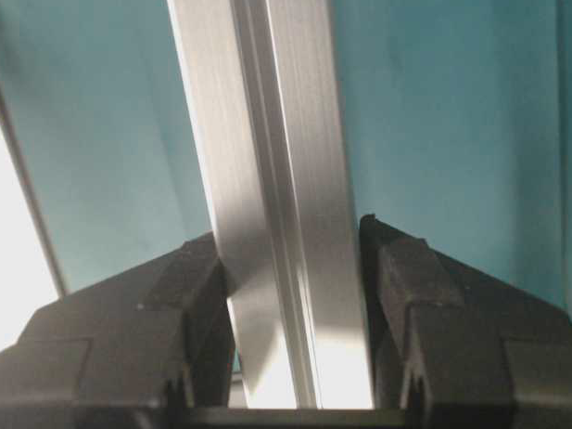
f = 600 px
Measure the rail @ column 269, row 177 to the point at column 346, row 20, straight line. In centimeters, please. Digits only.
38.5
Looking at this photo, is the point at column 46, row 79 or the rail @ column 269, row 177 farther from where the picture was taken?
point at column 46, row 79
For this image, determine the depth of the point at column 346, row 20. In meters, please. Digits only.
0.475
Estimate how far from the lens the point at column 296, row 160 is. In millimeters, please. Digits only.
120
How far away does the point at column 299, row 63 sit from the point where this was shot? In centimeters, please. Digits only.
11.4
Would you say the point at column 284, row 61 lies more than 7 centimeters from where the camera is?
Yep.
